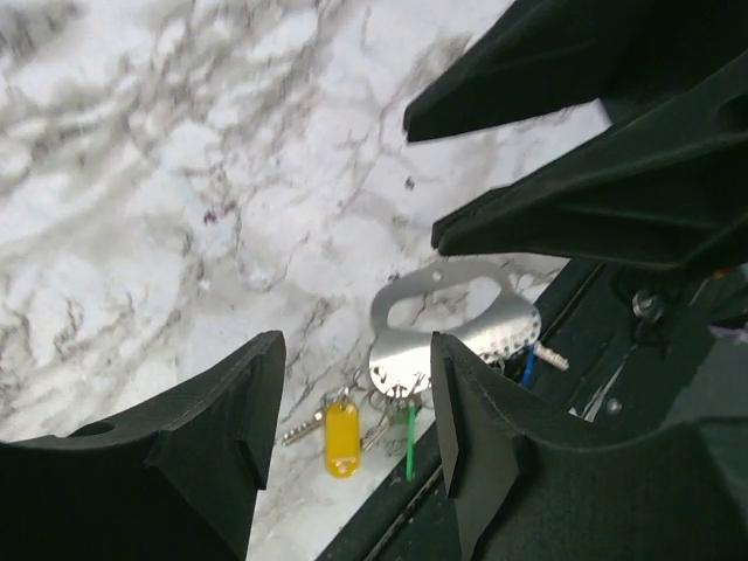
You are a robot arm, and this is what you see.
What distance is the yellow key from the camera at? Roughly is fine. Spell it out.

Thirty centimetres

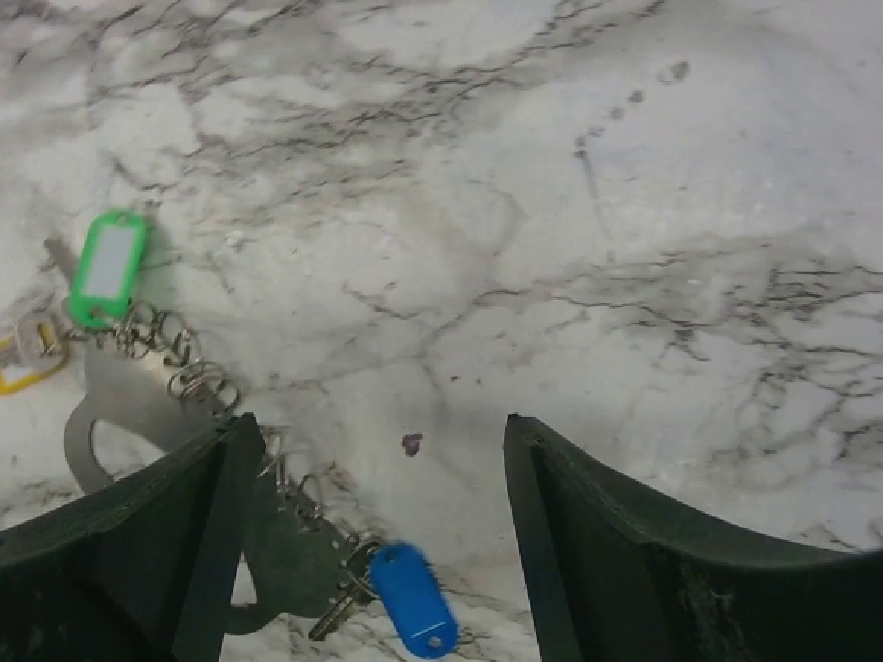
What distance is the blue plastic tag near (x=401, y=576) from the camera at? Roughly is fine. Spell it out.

Twenty-three centimetres

